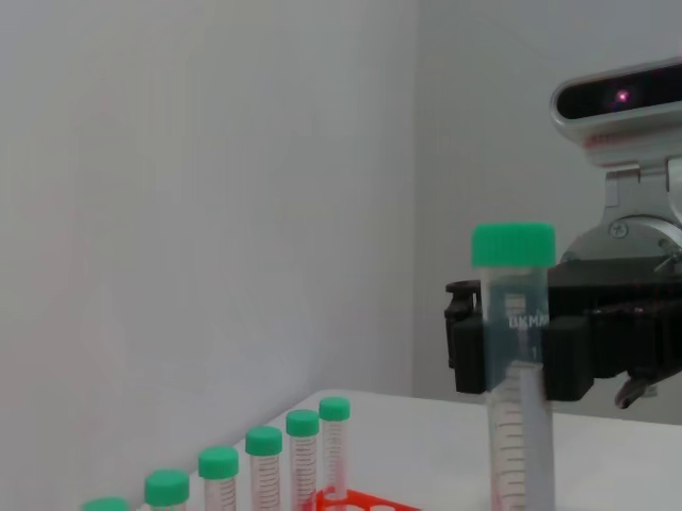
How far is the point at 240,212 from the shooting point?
648 mm

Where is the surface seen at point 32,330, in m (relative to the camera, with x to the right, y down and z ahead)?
(-0.201, 0.048, 0.438)

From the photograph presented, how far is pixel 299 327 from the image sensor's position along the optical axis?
2.536ft

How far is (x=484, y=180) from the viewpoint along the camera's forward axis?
1.084 meters

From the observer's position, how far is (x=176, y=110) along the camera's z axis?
55.6cm

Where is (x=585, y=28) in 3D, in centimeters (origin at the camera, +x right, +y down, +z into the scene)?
(38.9, -35.6, 101.3)

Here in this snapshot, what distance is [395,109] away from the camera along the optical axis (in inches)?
40.75

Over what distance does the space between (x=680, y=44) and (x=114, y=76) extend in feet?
2.764

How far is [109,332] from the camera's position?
1.634 feet

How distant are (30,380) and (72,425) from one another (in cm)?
5.2

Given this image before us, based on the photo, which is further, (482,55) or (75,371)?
(482,55)

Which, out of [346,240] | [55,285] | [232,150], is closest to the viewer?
[55,285]

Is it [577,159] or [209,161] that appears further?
[577,159]

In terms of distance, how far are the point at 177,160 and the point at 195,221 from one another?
0.058 metres

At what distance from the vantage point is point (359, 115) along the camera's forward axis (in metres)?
0.907

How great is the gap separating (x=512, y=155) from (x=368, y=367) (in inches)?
16.53

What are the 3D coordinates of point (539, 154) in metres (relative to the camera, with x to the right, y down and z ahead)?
(0.330, -0.166, 1.048)

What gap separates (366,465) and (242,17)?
44.7cm

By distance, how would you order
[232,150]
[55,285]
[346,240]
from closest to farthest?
[55,285] → [232,150] → [346,240]

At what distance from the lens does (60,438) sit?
0.460 m

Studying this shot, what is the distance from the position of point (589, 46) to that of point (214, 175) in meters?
0.693

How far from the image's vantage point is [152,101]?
52.9cm

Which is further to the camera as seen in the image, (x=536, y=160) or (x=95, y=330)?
(x=536, y=160)
